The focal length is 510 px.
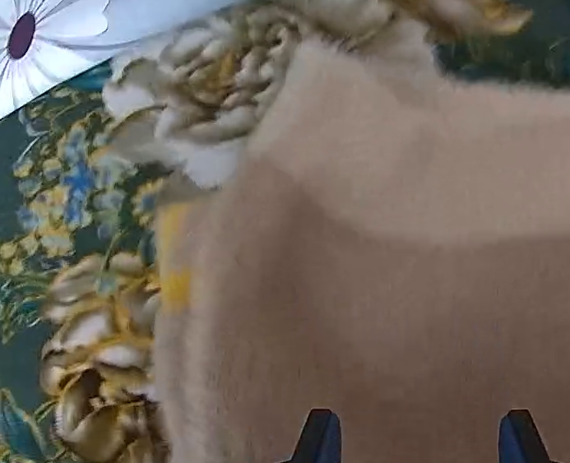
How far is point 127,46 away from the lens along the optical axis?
1.290 ft

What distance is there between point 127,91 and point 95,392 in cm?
23.2

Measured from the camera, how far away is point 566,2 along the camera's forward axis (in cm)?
40.1

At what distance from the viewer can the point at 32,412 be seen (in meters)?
0.326

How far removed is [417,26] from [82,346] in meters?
0.361

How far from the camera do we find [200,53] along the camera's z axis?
40.1cm

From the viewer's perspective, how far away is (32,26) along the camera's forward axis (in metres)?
0.366

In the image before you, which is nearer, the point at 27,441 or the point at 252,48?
the point at 27,441

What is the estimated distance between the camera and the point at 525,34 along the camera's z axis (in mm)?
388

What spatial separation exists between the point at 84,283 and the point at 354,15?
0.983 ft

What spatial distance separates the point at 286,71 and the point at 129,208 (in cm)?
15.9

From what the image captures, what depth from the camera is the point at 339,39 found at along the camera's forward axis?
394 mm

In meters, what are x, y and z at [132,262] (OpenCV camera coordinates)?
(-0.111, 0.020, 0.352)

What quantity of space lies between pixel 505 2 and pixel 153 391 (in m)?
0.434

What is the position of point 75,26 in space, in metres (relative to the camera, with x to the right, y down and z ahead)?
(-0.180, -0.167, 0.366)

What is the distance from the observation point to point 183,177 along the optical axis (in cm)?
36.8

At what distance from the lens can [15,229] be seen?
0.370m

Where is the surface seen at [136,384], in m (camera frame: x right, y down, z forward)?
(-0.106, 0.099, 0.325)

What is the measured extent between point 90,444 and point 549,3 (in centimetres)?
53.8
